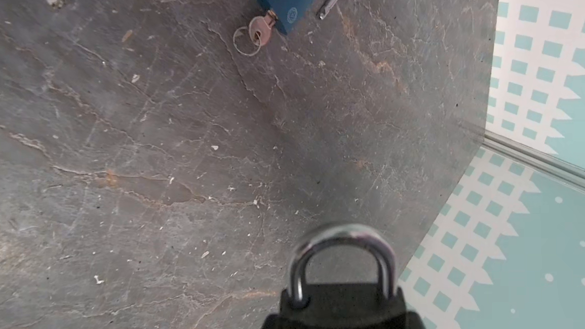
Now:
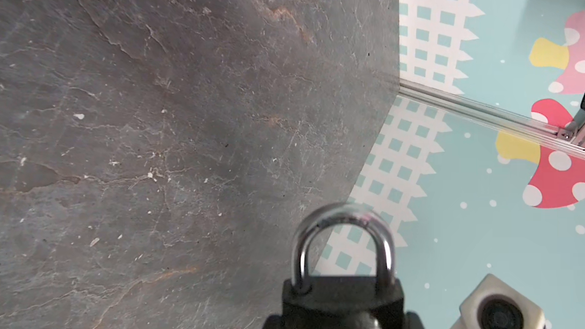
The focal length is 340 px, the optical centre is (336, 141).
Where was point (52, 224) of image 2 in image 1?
[179, 234]
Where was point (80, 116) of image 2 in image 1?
[215, 147]
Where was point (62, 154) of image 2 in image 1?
[197, 177]
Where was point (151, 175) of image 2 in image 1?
[256, 202]
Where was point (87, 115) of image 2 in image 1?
[220, 147]
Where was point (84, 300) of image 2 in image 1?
[188, 304]
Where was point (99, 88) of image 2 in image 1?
[232, 126]
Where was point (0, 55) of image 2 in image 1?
[174, 96]
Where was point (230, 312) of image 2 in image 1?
out of view
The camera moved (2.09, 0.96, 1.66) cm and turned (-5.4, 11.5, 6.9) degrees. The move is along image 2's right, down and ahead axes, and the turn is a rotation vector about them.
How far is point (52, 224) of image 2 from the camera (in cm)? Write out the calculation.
Match in image 1: (179, 234)
Lens distortion: small, but non-square pixels can throw off triangulation
Depth by eye ~ 20.9 cm
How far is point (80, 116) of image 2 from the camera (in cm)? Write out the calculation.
Match in image 1: (215, 147)
Lens distortion: small
Corrected for the turn = (215, 147) rotated by (5.4, -11.5, -6.9) degrees = (131, 134)
Parallax in x = 131 - 80 = 51 px
Pixels from centre = 131 - 336 = -205 px
Depth = (focal length * move right - pixels from centre * move ahead) / parallax = (340 * 2.09 - (-205) * 1.66) / 51 = (710.6 - (-340.3)) / 51 = 1050.9 / 51 = 20.6 cm
